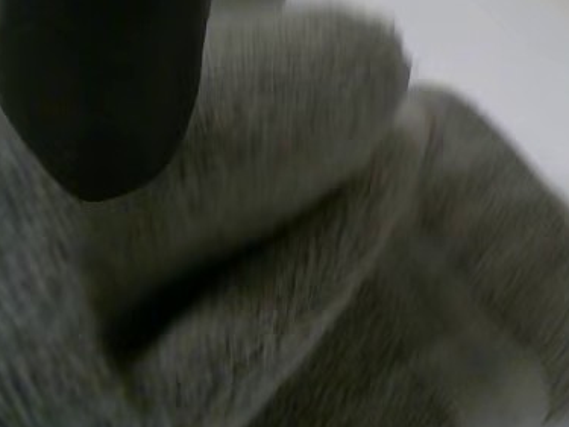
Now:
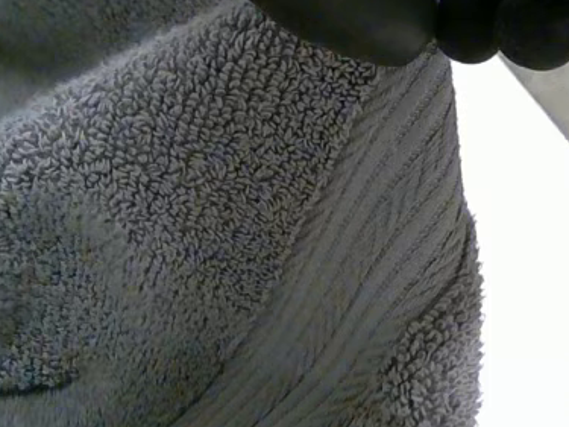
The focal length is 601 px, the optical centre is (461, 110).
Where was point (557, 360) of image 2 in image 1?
out of view
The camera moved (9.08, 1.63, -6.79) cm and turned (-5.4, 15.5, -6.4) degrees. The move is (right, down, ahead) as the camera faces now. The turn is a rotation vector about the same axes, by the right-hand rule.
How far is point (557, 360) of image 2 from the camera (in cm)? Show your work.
In image 1: out of view, so can't triangulate
Depth by eye ≈ 45.7 cm
